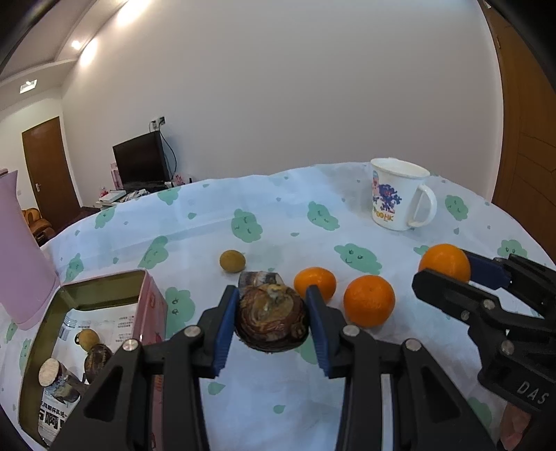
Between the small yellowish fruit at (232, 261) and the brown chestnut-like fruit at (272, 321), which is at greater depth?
The small yellowish fruit
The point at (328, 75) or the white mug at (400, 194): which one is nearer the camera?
The white mug at (400, 194)
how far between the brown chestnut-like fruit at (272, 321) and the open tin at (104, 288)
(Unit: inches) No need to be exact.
Roughly 8 in
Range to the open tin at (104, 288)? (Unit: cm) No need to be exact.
Roughly 18 cm
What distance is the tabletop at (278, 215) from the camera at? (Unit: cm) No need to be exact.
Roughly 33 cm
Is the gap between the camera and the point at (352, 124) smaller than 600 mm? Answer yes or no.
No
